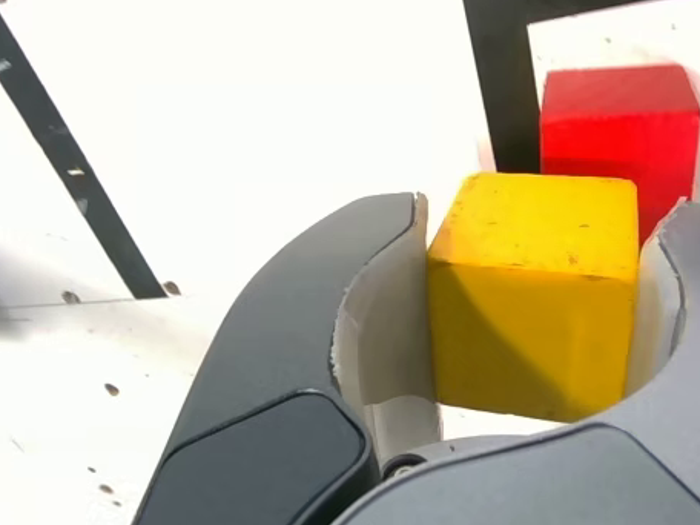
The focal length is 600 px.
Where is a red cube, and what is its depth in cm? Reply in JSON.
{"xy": [617, 122], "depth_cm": 15.2}
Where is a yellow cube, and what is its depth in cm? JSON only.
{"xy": [531, 255], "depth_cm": 11.2}
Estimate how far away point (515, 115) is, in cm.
19.9
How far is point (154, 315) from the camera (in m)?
0.298
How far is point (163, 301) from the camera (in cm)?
29.0
